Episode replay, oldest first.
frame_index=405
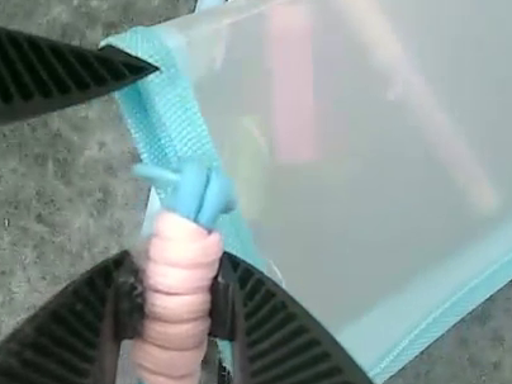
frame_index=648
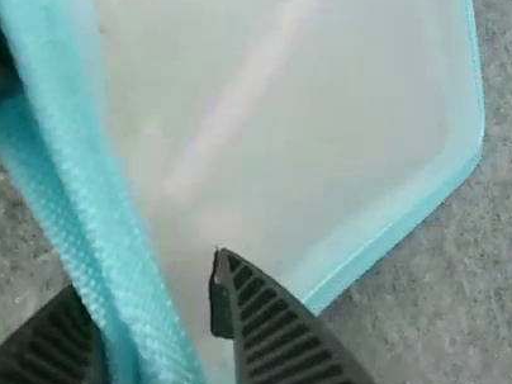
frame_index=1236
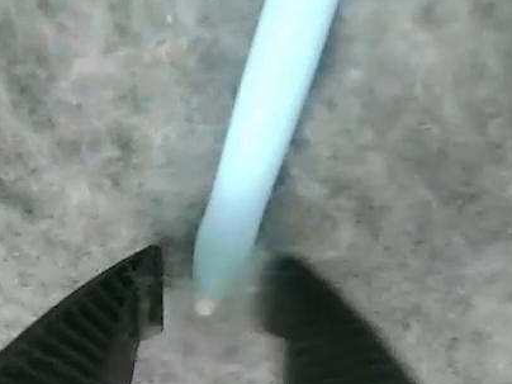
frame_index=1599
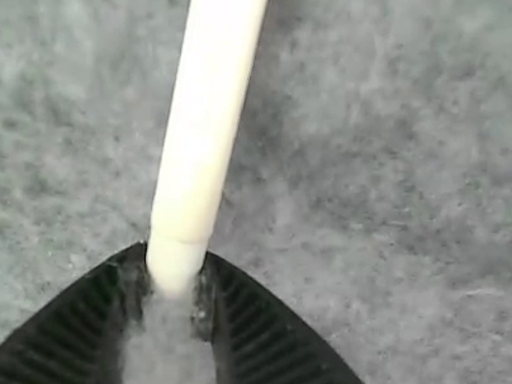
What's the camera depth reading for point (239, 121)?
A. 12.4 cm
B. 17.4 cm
A
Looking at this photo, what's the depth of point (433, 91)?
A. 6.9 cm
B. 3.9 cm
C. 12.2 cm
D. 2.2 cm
C
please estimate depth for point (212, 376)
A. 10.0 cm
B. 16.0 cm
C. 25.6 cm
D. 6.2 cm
B
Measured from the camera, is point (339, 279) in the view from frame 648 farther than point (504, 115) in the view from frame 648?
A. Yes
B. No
B
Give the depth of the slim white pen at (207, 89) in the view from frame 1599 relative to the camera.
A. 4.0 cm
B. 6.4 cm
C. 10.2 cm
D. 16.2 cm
C
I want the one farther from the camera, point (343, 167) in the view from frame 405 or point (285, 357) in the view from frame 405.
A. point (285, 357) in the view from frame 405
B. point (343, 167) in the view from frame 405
B
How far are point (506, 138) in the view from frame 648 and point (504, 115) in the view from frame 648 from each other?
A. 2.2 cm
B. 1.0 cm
B
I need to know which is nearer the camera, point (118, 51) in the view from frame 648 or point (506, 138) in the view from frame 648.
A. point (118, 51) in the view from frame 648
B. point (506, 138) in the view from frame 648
A
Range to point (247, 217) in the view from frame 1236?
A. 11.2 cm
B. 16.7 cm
A
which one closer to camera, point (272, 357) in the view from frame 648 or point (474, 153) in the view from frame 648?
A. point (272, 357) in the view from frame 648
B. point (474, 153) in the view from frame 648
A
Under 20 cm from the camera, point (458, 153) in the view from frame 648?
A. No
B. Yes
A
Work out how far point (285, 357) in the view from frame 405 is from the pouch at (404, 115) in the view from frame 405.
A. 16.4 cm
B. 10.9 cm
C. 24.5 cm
A
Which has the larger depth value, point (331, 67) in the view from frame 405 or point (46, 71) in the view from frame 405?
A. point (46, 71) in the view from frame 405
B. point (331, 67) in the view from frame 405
B
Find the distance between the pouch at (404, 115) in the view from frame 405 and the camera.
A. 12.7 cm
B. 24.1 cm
B
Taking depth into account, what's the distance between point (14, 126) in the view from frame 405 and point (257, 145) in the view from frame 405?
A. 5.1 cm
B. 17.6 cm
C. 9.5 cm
C
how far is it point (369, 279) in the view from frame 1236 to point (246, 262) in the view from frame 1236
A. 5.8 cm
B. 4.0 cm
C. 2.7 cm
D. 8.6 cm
C
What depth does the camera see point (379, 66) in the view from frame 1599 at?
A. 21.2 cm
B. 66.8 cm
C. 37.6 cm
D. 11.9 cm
D
